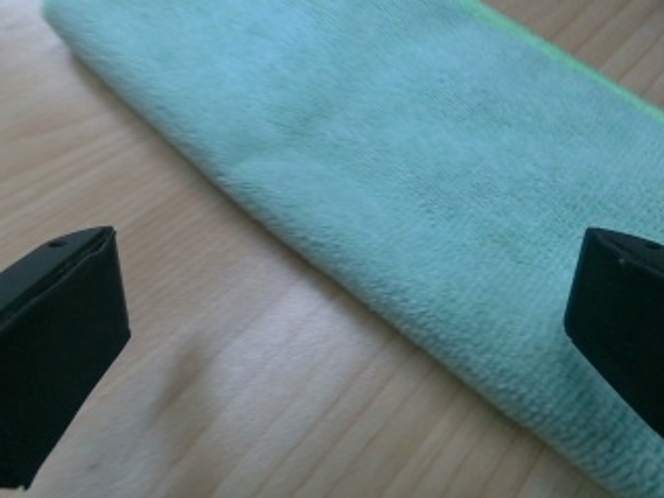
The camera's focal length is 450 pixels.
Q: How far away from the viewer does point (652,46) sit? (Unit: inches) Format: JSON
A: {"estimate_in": 7.2}
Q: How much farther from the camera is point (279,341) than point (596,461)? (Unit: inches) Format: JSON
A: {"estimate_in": 1.2}
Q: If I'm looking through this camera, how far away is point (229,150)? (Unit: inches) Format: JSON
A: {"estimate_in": 5.4}
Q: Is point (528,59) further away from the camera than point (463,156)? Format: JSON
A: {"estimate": true}
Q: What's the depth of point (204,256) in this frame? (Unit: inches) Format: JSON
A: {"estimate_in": 5.2}
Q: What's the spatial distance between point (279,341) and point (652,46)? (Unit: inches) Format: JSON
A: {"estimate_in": 7.4}
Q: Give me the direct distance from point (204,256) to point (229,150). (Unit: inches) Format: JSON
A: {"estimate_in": 1.3}
